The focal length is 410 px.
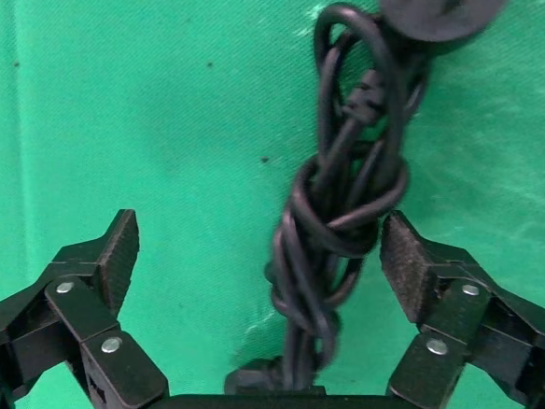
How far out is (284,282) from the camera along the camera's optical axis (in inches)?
5.85

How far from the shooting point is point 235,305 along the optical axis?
0.187 m

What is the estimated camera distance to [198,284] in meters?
0.187

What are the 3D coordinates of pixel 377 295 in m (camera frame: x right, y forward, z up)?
(0.044, 0.176, -0.039)

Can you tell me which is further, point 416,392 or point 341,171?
point 341,171

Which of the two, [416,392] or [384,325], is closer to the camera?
[416,392]

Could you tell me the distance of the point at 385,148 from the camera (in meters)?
0.131

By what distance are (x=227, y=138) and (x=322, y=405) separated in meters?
0.112

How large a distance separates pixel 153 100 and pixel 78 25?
42mm

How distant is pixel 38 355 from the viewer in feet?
0.324

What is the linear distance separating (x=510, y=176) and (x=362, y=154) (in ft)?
0.181

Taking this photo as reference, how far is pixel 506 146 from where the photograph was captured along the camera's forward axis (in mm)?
147

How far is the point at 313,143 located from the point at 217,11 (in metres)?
0.059

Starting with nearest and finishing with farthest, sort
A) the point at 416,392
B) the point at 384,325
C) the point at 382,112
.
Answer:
the point at 416,392
the point at 382,112
the point at 384,325

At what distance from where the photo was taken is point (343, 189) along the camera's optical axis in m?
0.141

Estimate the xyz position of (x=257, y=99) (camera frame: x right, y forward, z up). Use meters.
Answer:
(-0.006, 0.155, 0.040)

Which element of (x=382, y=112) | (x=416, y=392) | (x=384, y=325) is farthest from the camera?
(x=384, y=325)

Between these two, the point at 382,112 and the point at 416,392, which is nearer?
the point at 416,392

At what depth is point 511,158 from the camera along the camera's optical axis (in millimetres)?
148

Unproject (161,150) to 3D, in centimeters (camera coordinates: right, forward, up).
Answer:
(-4.7, 16.9, 2.3)

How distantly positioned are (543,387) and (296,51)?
4.77 inches

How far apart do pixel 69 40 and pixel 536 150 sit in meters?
0.180

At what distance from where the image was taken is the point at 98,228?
0.616 ft
